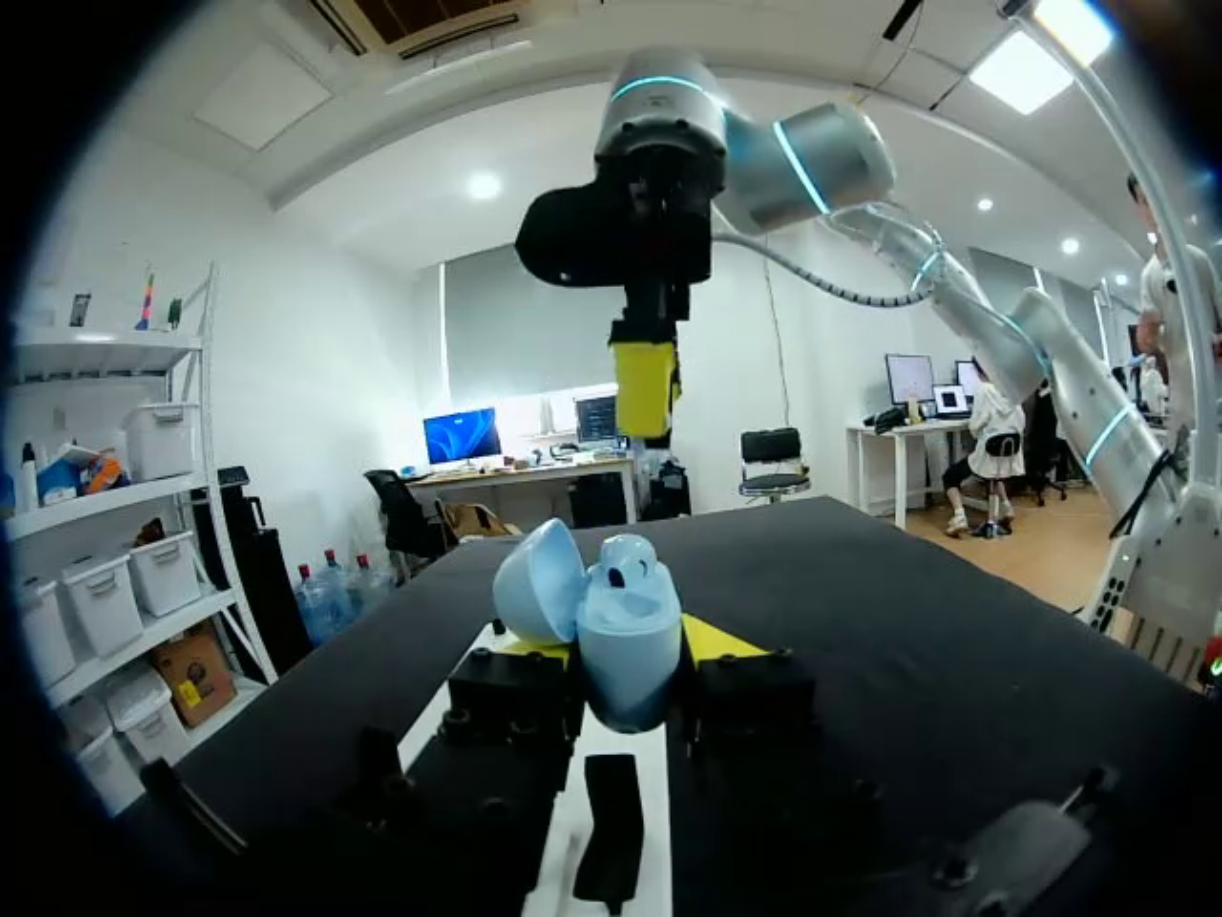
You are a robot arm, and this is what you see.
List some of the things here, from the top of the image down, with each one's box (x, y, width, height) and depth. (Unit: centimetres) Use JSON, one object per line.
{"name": "computer monitor", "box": [886, 353, 48, 52], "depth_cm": 226.0}
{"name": "computer monitor", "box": [957, 361, 24, 38], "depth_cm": 234.5}
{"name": "laptop", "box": [934, 384, 38, 36], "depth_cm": 226.1}
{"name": "computer monitor", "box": [575, 395, 44, 48], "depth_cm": 234.9}
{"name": "computer monitor", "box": [424, 409, 78, 55], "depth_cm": 257.5}
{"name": "white desk", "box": [848, 418, 120, 111], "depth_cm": 197.3}
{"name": "black office chair", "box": [739, 428, 71, 74], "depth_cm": 196.6}
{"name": "white desk", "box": [407, 457, 231, 66], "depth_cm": 214.8}
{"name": "black office chair", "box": [365, 470, 91, 92], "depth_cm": 192.4}

